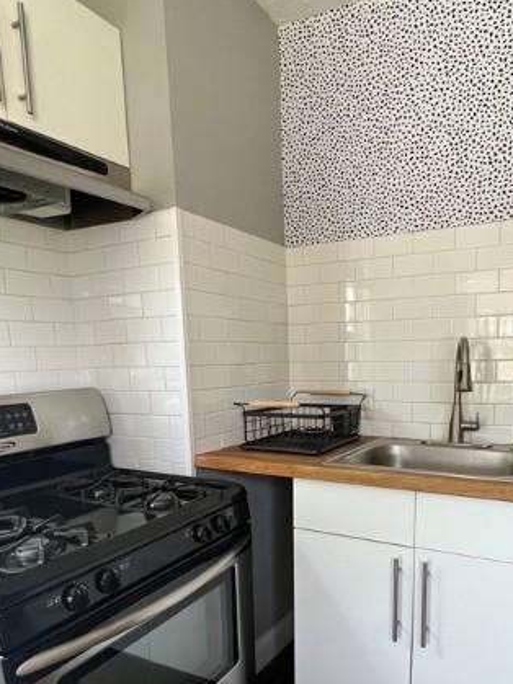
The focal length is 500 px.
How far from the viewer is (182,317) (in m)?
1.61

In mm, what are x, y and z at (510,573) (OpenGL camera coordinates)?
(633, -577, -1096)

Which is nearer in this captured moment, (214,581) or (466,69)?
(214,581)

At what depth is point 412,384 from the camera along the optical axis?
1.85m

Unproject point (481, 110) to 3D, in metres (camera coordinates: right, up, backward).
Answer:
(0.76, 0.75, -1.77)

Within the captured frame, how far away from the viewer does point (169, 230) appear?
1.64 meters

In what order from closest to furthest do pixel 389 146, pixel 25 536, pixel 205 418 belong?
1. pixel 25 536
2. pixel 205 418
3. pixel 389 146

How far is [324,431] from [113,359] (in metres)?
0.77

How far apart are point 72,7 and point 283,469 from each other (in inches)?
54.3

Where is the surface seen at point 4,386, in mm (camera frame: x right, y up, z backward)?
(-735, -155, -1610)

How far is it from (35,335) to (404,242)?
4.26 ft

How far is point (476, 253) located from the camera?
1753 mm

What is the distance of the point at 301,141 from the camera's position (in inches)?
85.2

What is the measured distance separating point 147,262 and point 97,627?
1081 millimetres

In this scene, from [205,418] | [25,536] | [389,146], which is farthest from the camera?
[389,146]

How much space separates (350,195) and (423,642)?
1.60m

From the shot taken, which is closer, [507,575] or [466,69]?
[507,575]

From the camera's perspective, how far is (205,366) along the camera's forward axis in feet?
5.50

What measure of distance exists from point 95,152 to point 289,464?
3.44 feet

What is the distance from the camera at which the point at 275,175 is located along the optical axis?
2149mm

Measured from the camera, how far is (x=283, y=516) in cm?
192

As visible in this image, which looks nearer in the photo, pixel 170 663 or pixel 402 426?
pixel 170 663

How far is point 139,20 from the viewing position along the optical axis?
1730mm
